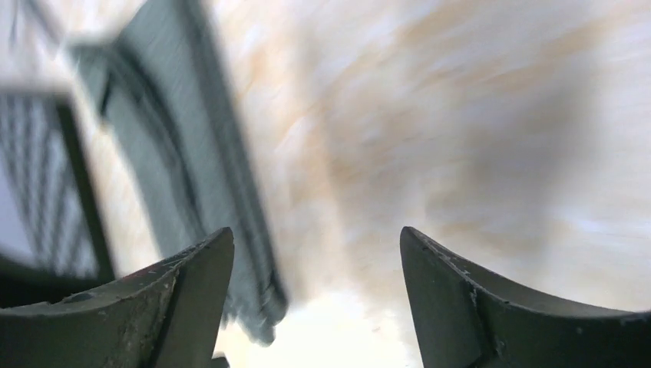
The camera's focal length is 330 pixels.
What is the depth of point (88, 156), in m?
0.401
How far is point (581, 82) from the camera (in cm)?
11.6
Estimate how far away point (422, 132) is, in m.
0.154
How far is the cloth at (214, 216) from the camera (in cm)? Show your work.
Real span ~ 28.5 cm
Edge pixels: (132, 20), (267, 343)
Apparent span = sqrt((267 - 132)**2 + (343 - 20)**2) = 350 px
Depth = focal length * real span / apparent span = 330 * 28.5 / 350 = 26.9 cm
